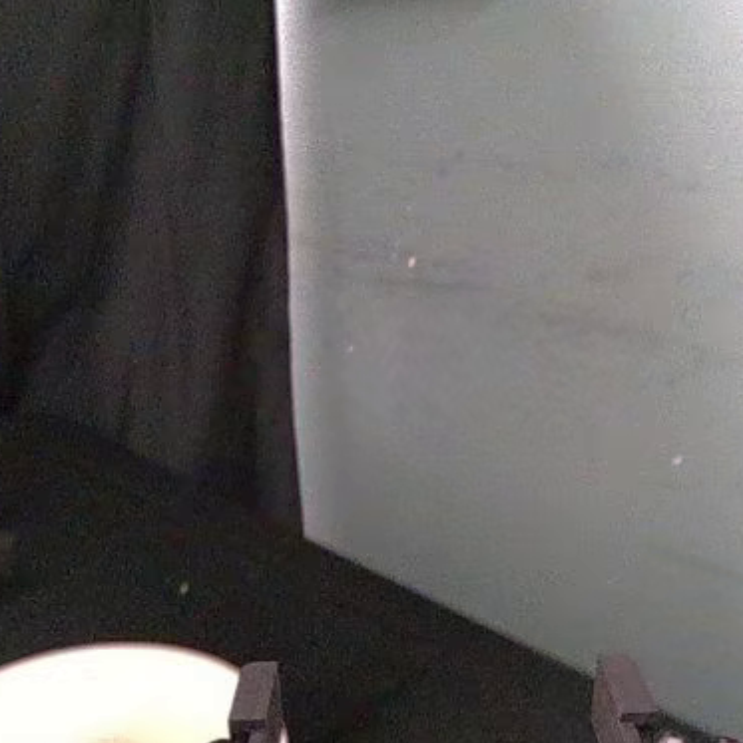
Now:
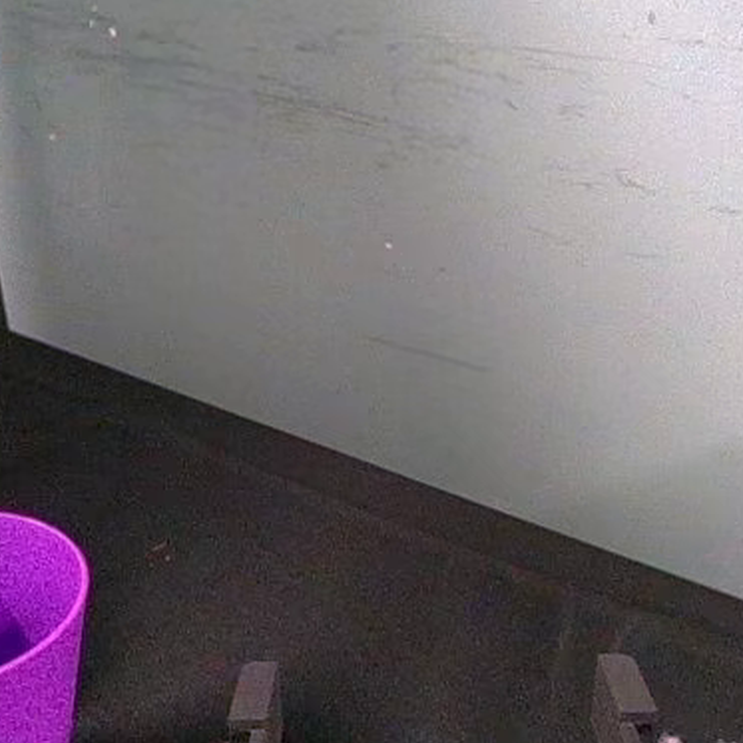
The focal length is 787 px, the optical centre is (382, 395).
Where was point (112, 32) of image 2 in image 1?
[411, 263]
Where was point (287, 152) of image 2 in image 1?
[573, 368]
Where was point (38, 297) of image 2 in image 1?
[329, 491]
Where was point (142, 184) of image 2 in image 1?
[431, 392]
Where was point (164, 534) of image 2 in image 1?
out of view
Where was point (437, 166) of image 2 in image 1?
[731, 385]
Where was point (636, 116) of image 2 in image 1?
out of view
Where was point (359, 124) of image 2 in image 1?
[648, 344]
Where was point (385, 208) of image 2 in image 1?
[675, 424]
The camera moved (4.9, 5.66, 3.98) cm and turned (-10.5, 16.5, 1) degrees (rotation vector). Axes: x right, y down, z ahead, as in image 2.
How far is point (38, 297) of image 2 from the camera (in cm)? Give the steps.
In image 1: (329, 491)
Lens distortion: small
Without the rotation = (329, 491) rotated by (10.5, -16.5, -1) degrees = (91, 350)
Shift in x = 91 - 38 = 53 px
Pixels from centre = 91 - 382 = -291 px
Depth = (focal length * move right - pixels from centre * move ahead) / shift = (787 * 4.9 - (-291) * 3.98) / 53 = (3856.3 - (-1158.18)) / 53 = 5014.48 / 53 = 94.6 cm
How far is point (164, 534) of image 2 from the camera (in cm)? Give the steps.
In image 1: out of view, so can't triangulate
Depth ~ 35.3 cm
